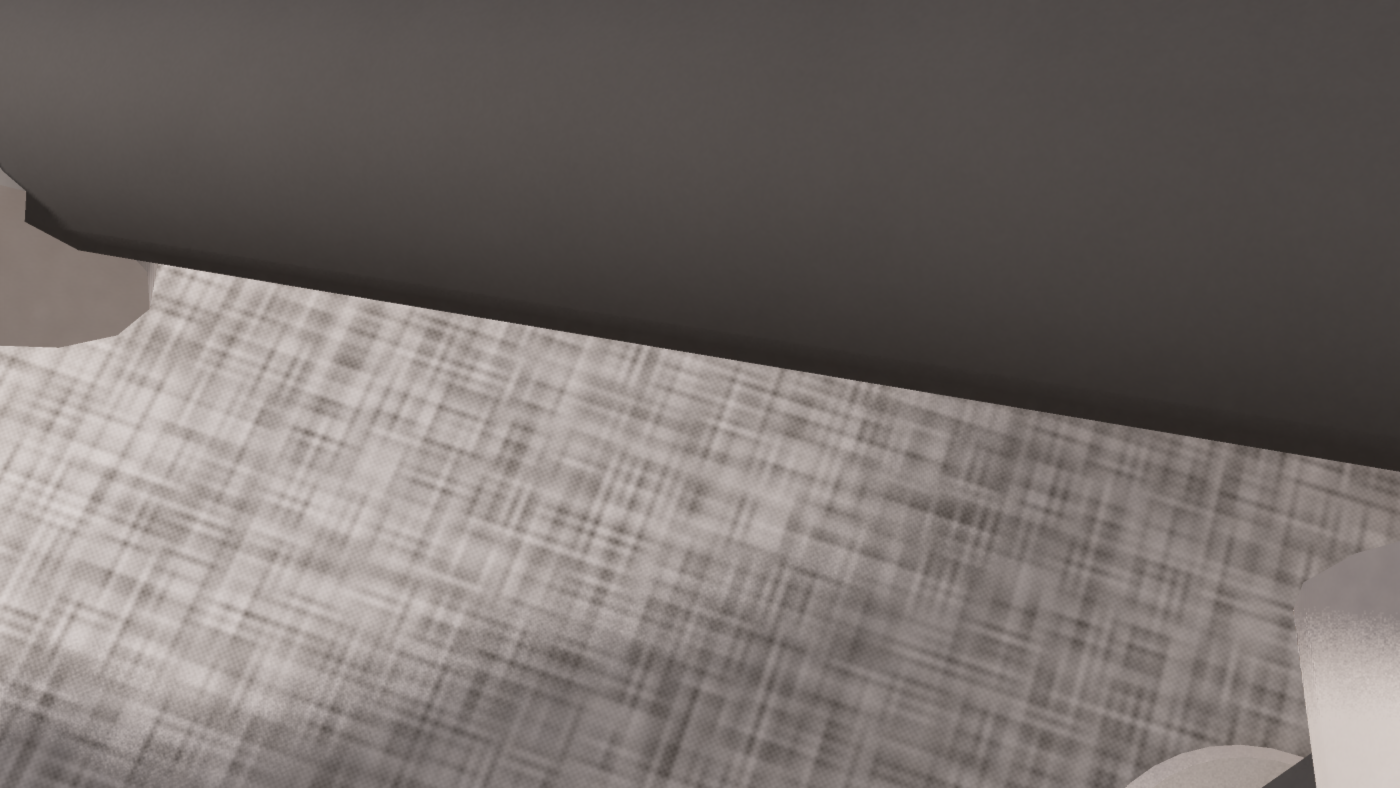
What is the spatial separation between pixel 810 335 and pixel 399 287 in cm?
7.4

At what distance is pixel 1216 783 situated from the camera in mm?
411

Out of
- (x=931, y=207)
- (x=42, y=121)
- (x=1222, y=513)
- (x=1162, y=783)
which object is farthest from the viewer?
(x=1222, y=513)

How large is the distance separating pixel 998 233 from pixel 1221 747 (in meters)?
0.280

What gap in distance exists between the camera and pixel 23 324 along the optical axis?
333mm

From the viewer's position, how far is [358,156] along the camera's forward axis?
0.763 ft

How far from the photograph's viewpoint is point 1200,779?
1.348 ft

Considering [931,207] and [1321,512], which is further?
[1321,512]

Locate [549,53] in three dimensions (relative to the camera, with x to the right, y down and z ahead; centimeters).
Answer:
(-1.9, -4.3, 21.4)

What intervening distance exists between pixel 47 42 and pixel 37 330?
0.077 meters

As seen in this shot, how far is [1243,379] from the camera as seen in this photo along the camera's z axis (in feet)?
0.550

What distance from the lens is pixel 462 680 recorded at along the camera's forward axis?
0.453 meters

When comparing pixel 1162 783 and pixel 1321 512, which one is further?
pixel 1321 512

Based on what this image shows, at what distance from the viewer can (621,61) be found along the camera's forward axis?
0.206 metres

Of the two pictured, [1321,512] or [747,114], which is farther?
[1321,512]

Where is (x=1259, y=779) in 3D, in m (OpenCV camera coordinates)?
(0.135, 0.093, 0.411)

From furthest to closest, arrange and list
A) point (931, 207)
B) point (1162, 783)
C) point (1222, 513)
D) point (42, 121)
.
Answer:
point (1222, 513)
point (1162, 783)
point (42, 121)
point (931, 207)

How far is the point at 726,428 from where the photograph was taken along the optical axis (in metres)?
0.486

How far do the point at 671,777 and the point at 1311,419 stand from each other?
301mm

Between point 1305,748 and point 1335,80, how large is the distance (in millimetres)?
333

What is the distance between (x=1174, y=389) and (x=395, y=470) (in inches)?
13.12

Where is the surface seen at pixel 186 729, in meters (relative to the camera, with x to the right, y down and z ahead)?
(-0.134, 0.087, 0.446)

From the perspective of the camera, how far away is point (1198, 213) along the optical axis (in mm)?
162
